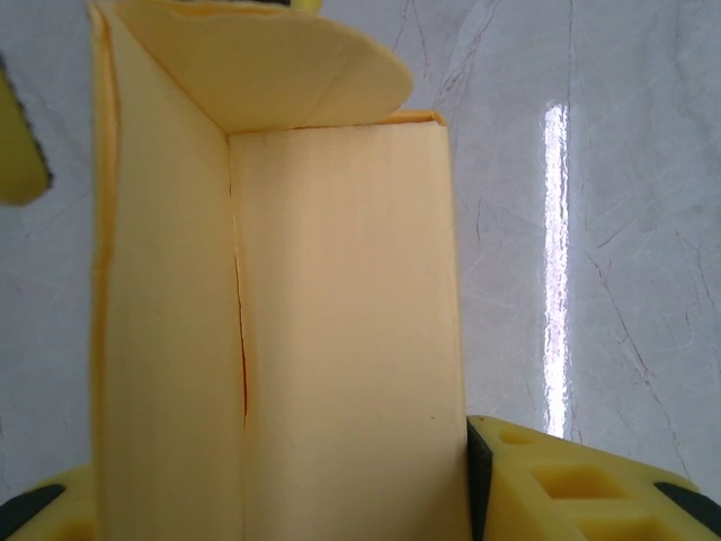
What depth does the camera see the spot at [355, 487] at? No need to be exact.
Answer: 7 centimeters
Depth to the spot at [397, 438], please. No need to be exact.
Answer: 8 centimeters
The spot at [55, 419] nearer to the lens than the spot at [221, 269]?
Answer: no
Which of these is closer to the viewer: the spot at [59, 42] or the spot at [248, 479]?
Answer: the spot at [248, 479]
